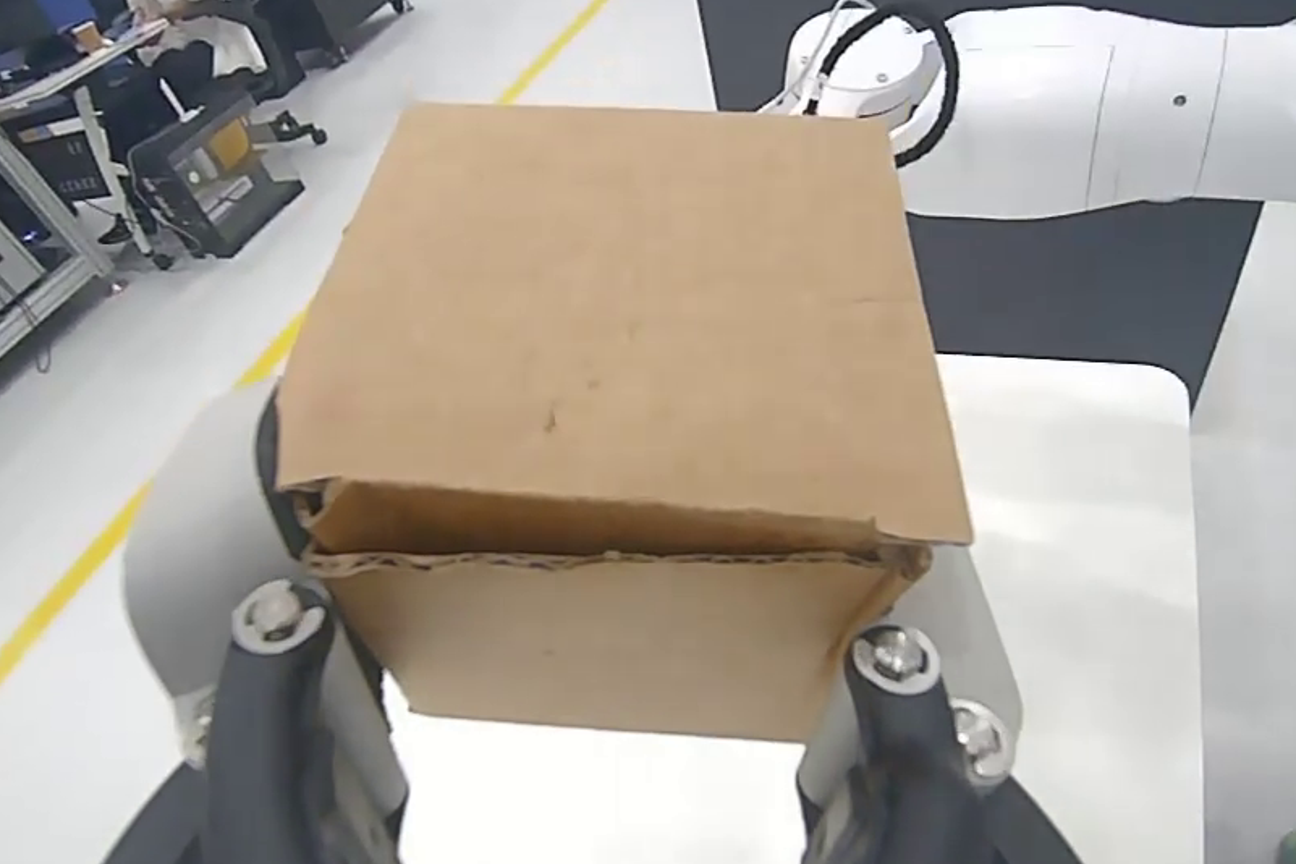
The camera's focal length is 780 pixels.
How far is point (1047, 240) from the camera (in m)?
1.15
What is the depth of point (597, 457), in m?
0.09
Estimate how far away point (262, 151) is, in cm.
310.6
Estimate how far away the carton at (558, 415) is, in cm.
9.1
